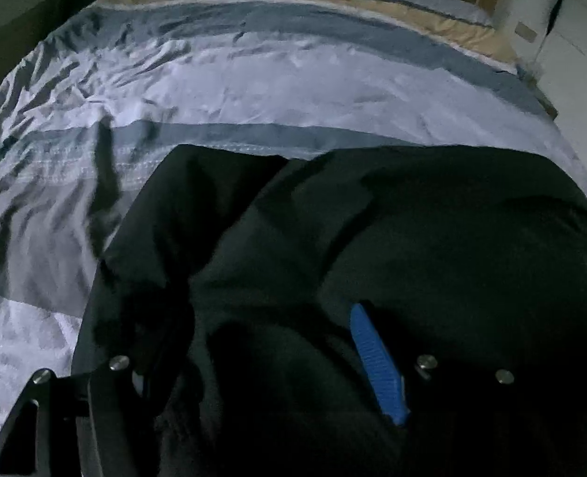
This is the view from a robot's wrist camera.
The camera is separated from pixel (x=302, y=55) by 17.7 inches.
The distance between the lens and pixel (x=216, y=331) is 4.9 inches.
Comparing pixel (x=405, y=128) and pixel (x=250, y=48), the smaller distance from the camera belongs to pixel (x=405, y=128).
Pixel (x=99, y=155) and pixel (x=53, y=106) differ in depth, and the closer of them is pixel (x=99, y=155).
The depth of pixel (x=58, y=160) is 10.7 inches.
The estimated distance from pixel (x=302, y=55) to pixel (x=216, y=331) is 19.7 inches.
